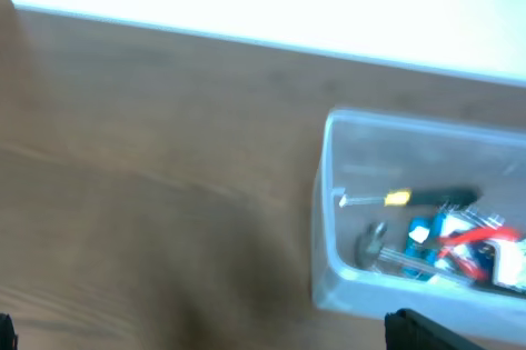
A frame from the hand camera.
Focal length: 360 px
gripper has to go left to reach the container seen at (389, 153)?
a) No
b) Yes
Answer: a
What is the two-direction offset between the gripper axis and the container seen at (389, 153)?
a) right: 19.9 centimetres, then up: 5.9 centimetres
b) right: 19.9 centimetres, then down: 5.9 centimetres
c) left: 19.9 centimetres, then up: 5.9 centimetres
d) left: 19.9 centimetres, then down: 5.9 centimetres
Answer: b
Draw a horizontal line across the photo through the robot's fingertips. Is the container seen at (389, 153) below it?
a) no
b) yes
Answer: a
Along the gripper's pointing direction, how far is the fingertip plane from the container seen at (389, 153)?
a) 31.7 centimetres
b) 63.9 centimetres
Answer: a
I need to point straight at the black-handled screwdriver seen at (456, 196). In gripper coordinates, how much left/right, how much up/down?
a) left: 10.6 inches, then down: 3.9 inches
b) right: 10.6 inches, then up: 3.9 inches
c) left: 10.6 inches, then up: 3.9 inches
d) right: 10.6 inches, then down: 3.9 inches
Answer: d
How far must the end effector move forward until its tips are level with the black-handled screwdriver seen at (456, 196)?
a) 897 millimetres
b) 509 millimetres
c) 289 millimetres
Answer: c
